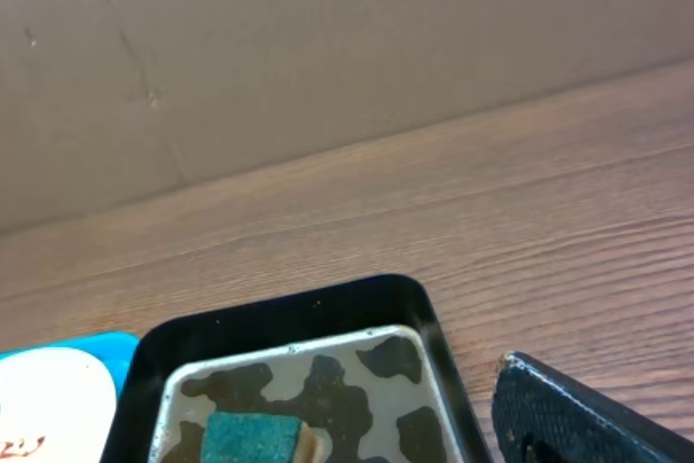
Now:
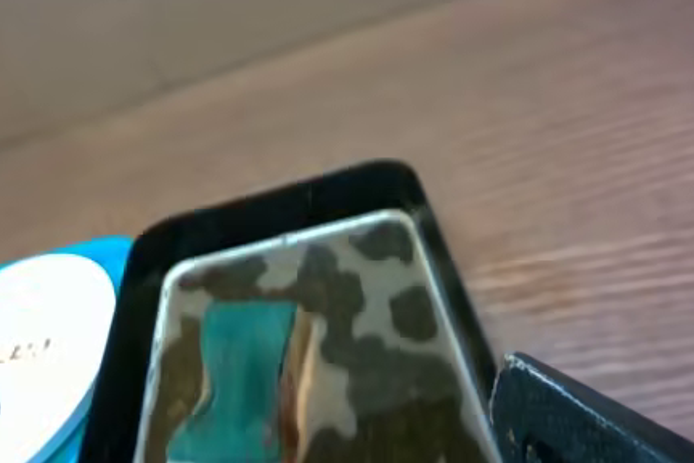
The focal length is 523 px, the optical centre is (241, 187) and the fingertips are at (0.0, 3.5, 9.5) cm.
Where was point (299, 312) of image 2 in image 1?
[304, 427]
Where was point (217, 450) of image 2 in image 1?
out of view
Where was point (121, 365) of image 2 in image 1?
out of view
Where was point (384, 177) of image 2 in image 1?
[393, 292]
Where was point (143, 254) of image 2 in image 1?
[148, 355]
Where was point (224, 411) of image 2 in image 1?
out of view
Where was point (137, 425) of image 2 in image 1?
out of view
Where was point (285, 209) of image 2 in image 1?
[292, 318]
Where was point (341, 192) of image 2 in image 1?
[349, 303]
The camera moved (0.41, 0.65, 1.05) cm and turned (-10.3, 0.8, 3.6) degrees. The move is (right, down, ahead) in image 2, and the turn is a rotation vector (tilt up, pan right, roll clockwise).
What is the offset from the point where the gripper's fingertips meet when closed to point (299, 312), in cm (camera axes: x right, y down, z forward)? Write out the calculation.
In image 1: (304, 427)
Lens distortion: small
Without the rotation = (304, 427) rotated by (10.3, -0.8, -3.6) degrees = (304, 317)
Disparity in x = 304 - 299 = 5 px, too small to triangulate
Depth by eye ≈ 27.3 cm
Right of the camera = (x - centre x) * depth / focal length = (299 - 241) * 27.3 / 523 = 3.0 cm
Down from the camera = (y - centre y) * depth / focal length = (312 - 187) * 27.3 / 523 = 6.5 cm
Offset = (right, down, depth) - fingertips = (3.0, 6.5, 27.3) - (0.0, 3.5, 9.5) = (3.0, 3.0, 17.8) cm
Would closing now pinch that exact spot? no
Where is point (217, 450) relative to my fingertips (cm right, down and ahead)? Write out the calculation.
In image 1: out of view, so can't triangulate
Depth by eye ≈ 22.5 cm
Right of the camera = (x - centre x) * depth / focal length = (217 - 241) * 22.5 / 523 = -1.0 cm
Down from the camera = (y - centre y) * depth / focal length = (450 - 187) * 22.5 / 523 = 11.3 cm
Offset = (right, down, depth) - fingertips = (-1.0, 11.3, 22.5) - (0.0, 3.5, 9.5) = (-1.0, 7.8, 13.0) cm
Would closing now pinch that exact spot? no
